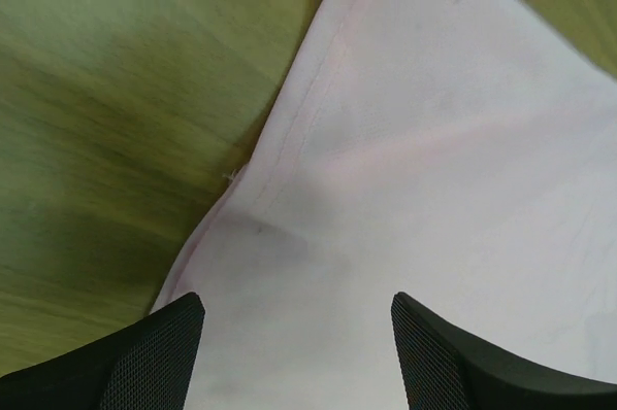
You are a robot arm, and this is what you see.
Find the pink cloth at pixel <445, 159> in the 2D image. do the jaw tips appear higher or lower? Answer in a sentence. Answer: In the 2D image, the jaw tips appear lower than the pink cloth at pixel <445, 159>.
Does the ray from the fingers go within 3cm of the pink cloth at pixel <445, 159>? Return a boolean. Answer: false
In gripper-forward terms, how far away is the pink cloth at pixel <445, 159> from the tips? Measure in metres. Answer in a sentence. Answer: Looking down the gripper's axis, the fingertips are behind the pink cloth at pixel <445, 159> by 0.076m.
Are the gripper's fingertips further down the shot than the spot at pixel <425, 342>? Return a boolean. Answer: False.
